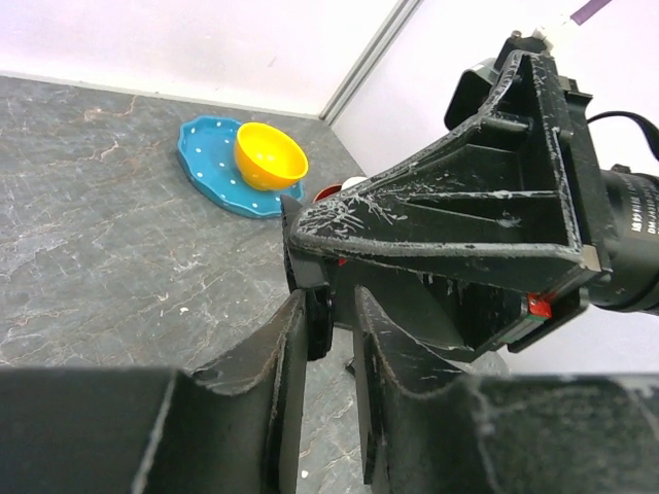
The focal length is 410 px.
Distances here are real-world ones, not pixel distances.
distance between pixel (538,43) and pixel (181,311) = 38.0 centimetres
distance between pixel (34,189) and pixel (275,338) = 43.3 centimetres
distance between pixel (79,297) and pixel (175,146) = 27.4 centimetres
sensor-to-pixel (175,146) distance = 56.7 centimetres
